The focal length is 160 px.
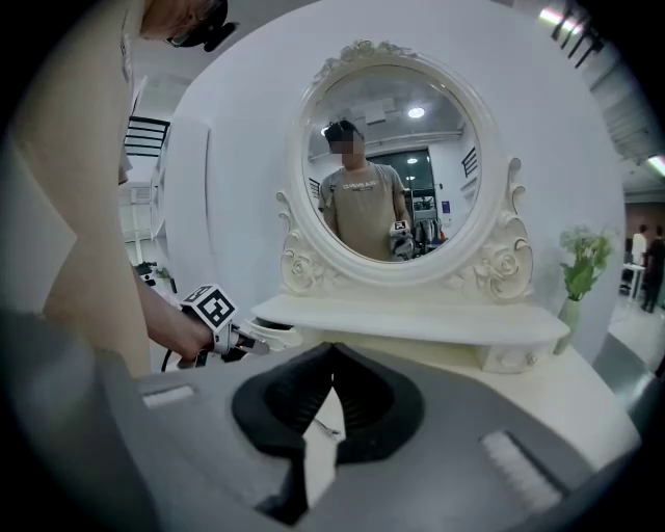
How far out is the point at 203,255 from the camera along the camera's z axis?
79.0 cm

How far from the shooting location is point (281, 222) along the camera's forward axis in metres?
0.542

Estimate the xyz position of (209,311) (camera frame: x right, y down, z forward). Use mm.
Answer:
(-210, 81, 221)

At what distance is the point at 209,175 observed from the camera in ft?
2.462

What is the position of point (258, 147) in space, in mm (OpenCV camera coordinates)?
(-317, -497, 539)

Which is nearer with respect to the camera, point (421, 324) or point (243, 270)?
point (421, 324)

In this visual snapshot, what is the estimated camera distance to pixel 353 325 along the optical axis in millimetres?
300

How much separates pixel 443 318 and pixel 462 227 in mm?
206

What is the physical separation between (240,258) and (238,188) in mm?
333

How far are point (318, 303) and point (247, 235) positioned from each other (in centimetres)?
46.7

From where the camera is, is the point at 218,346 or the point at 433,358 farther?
the point at 433,358

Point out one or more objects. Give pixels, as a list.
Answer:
- vase (568, 321)
- closed little drawer (514, 357)
- oval mirror (386, 166)

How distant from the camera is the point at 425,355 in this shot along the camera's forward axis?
11.31 inches

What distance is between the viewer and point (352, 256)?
0.383 metres

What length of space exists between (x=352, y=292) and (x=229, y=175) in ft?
2.715

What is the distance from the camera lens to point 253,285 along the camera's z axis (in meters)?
0.681

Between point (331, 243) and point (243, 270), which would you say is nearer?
point (331, 243)

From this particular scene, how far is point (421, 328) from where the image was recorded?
0.845ft
